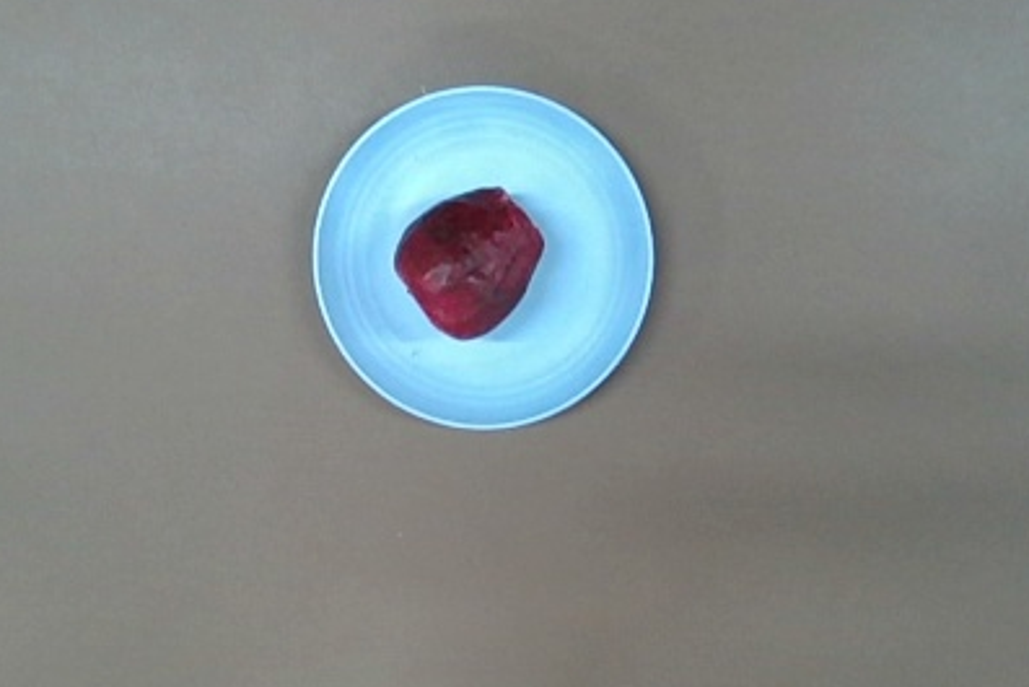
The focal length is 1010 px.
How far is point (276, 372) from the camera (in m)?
0.631
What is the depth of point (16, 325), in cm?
63.5
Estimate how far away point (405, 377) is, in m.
0.615
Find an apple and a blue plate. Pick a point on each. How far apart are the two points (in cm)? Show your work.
Apple: pixel (467, 260), depth: about 53.8 cm
Blue plate: pixel (584, 302), depth: about 60.0 cm
Difference in the image plane: about 7.0 cm
Depth difference = 60.0 - 53.8 = 6.2 cm
Total distance = sqrt(difference in the image plane^2 + depth difference^2) = sqrt(7.0^2 + 6.2^2) = 9.4 cm
